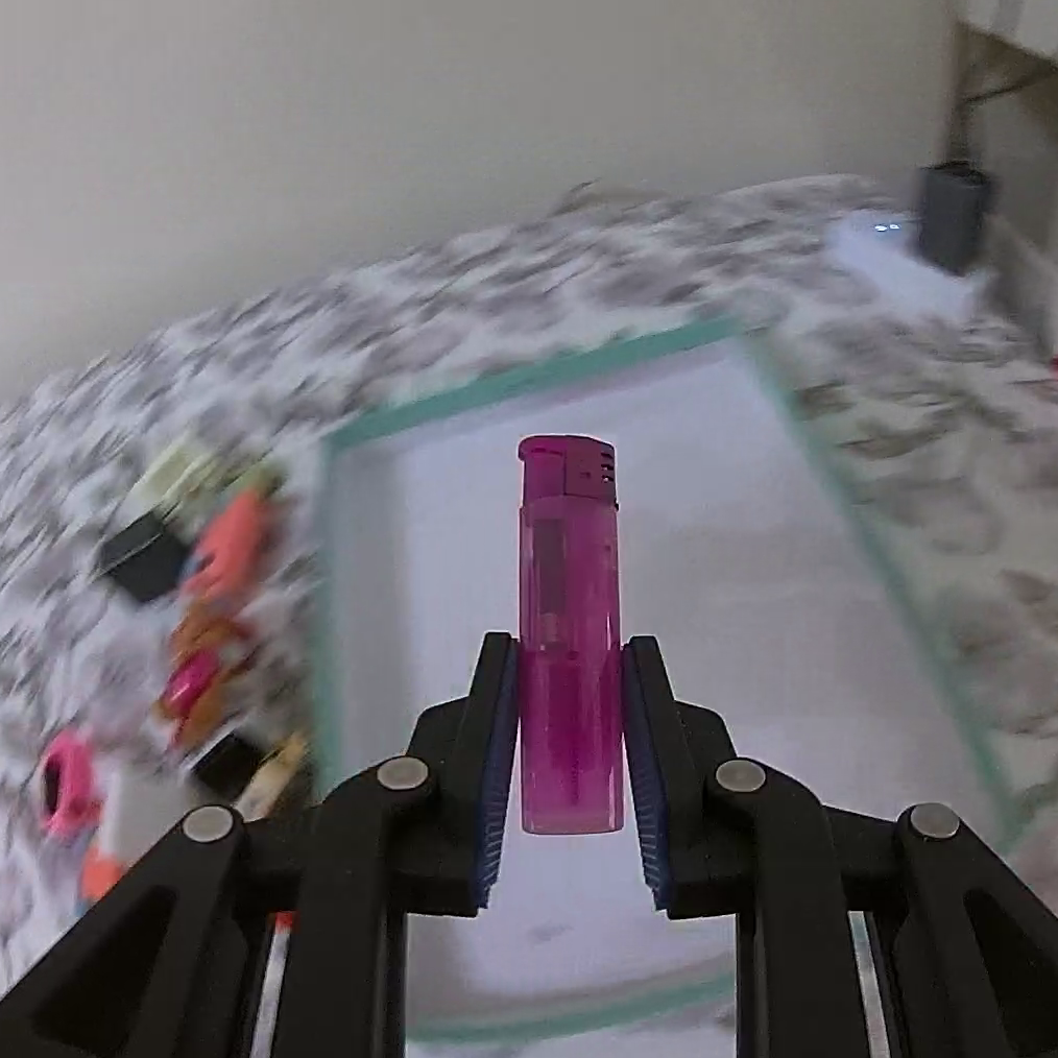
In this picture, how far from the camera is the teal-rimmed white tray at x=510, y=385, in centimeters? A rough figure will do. Seen from the camera, the teal-rimmed white tray at x=510, y=385 lies at a depth of 34 cm.
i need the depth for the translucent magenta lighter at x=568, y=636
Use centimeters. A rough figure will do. In this image, the depth of the translucent magenta lighter at x=568, y=636 is roughly 12 cm.
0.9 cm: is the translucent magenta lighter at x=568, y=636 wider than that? Yes
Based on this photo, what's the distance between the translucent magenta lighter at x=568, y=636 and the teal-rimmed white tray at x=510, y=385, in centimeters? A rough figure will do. The 3D distance between the translucent magenta lighter at x=568, y=636 and the teal-rimmed white tray at x=510, y=385 comes to 24 cm.
